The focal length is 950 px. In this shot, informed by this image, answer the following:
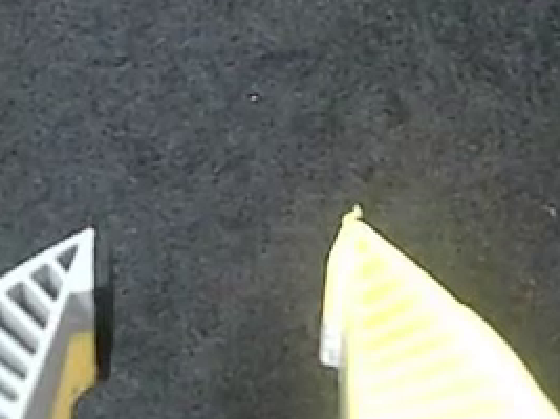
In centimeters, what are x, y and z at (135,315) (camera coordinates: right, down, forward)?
(-2.5, 1.9, 16.7)

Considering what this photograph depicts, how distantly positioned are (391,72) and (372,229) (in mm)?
33

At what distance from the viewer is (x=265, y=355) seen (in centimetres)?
16.8

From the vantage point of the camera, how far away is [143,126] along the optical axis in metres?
0.18

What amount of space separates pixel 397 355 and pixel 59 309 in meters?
0.04

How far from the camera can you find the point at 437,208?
182 millimetres

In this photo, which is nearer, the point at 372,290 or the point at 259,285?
the point at 372,290

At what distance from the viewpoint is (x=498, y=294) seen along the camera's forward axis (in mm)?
178

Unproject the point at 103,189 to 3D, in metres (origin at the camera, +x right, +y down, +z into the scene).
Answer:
(-0.032, -0.003, 0.175)

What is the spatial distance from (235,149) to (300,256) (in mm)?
24

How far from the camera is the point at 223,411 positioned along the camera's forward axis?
16.4 cm

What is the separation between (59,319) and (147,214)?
0.209 ft

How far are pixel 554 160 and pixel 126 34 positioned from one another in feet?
0.28

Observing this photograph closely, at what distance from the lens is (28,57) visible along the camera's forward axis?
0.18m

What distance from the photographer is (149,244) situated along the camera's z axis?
17.2 cm

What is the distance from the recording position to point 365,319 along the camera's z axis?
0.12m

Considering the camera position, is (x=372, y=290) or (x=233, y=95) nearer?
(x=372, y=290)

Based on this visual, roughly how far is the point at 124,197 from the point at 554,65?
89 mm

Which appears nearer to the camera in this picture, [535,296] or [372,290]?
[372,290]

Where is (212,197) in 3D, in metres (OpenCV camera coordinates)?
(-0.012, -0.002, 0.177)

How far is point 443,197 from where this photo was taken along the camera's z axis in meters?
0.18
